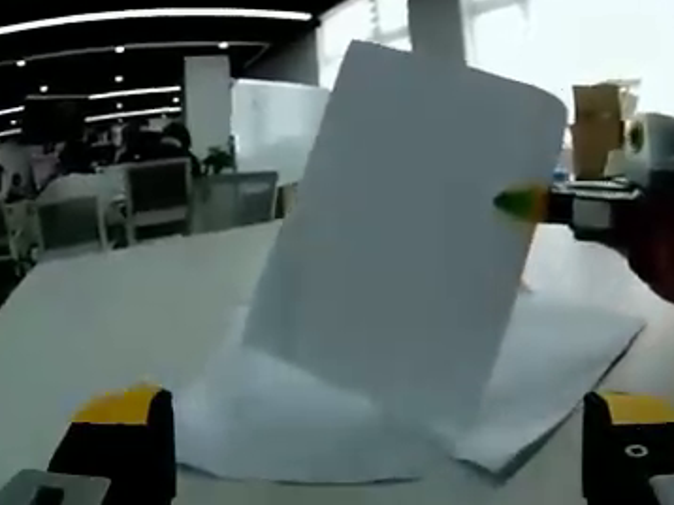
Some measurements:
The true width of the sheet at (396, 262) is 20.1 centimetres.
